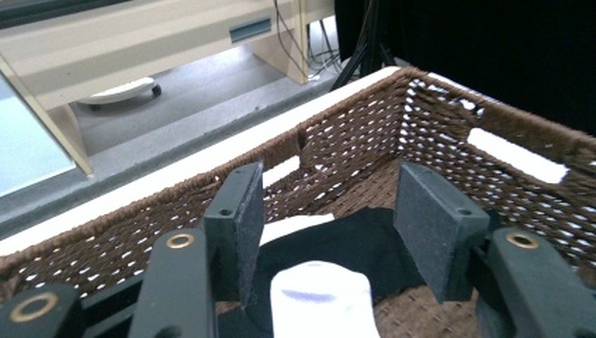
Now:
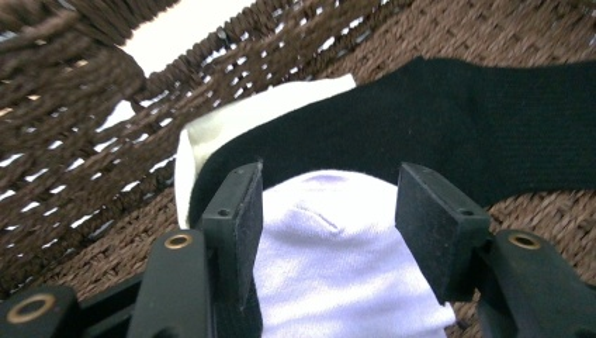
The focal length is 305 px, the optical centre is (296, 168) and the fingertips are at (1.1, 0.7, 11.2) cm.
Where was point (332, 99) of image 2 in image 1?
[321, 225]
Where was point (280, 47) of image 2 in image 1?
[295, 197]
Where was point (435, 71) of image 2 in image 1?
[376, 214]
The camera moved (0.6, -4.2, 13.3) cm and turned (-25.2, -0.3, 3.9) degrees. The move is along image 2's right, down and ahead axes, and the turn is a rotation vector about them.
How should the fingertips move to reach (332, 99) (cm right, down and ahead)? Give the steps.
Match in image 1: (321, 225)
Lens distortion: small, but the shift is too small to rely on once the turn is undone
Estimated depth: about 15.2 cm
Right of the camera = (x - centre x) * depth / focal length = (332 - 296) * 15.2 / 305 = 1.8 cm
Down from the camera = (y - centre y) * depth / focal length = (99 - 168) * 15.2 / 305 = -3.4 cm
From the fingertips = (right, down, depth) - fingertips = (1.8, -3.4, 15.2) - (1.1, 0.7, 11.2) = (0.7, -4.1, 4.0) cm
Between the fingers? no
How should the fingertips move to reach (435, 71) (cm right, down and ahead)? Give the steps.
Match in image 1: (376, 214)
Lens distortion: small
Corrected for the turn = (376, 214) rotated by (25.2, 0.3, -3.9) degrees = (379, 71)
Disparity in x = 379 - 435 = -56 px
Pixels from centre = 379 - 296 = 83 px
Depth = (focal length * move right - pixels from centre * move ahead) / disparity = (305 * 0.6 - 83 * 13.3) / (-56) = (183 - 1103.9) / (-56) = -920.9 / (-56) = 16.4 cm
Right of the camera = (x - centre x) * depth / focal length = (435 - 296) * 16.4 / 305 = 7.5 cm
Down from the camera = (y - centre y) * depth / focal length = (71 - 168) * 16.4 / 305 = -5.2 cm
From the fingertips = (right, down, depth) - fingertips = (7.5, -5.2, 16.4) - (1.1, 0.7, 11.2) = (6.4, -5.9, 5.2) cm
Between the fingers? no
